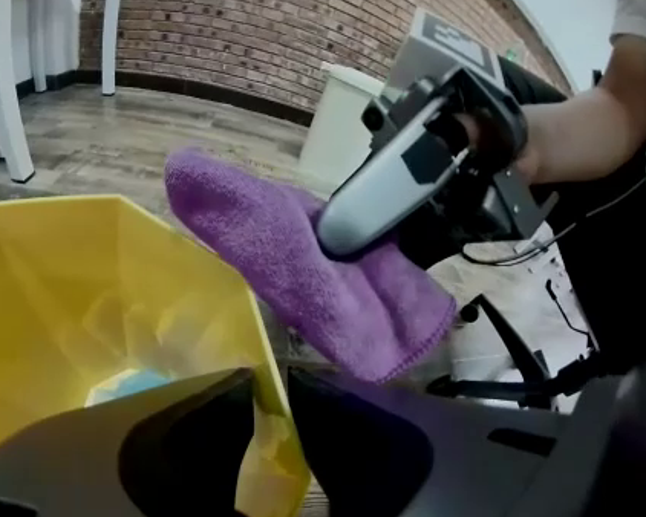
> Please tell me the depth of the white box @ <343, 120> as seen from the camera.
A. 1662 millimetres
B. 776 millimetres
B
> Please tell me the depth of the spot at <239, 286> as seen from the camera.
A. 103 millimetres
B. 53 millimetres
A
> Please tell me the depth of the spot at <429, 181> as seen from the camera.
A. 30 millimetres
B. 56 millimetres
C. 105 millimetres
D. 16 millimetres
C
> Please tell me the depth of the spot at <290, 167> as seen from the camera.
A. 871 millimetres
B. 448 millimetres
A
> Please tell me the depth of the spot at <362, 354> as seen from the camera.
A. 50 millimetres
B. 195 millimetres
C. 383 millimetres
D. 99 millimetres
D
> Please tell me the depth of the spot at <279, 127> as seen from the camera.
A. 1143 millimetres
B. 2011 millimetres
A
